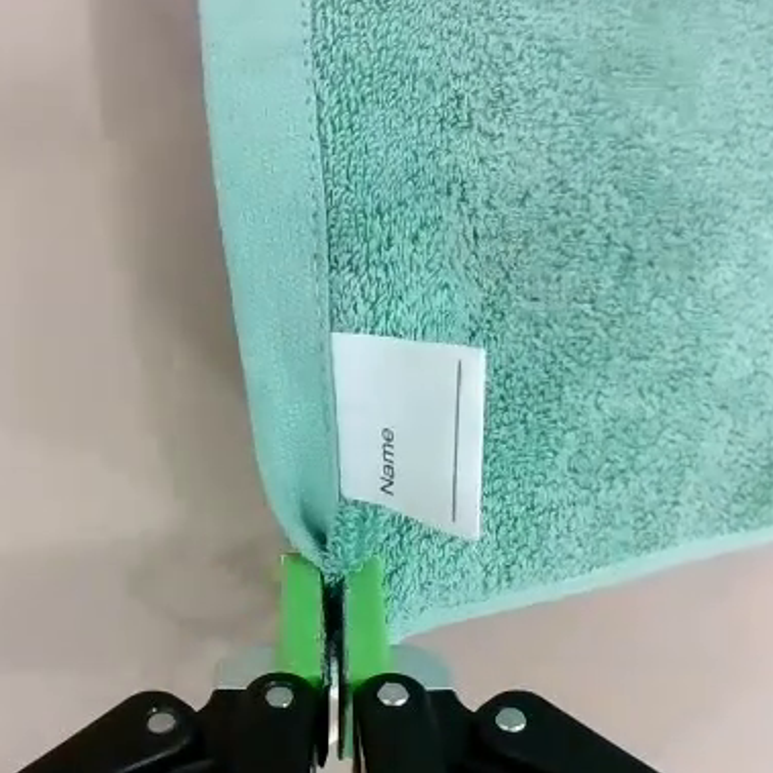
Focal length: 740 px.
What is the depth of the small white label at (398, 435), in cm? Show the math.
True span ≈ 2.7 cm
Edges: (340, 433), (482, 439)
Apparent span = √((482 - 340)² + (439 - 433)²) = 142 px
Distance = focal length × true span / apparent span = 740 × 2.7 / 142 = 14.1 cm
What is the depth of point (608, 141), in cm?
13.7
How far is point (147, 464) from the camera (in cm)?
16.6
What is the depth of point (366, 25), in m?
0.124
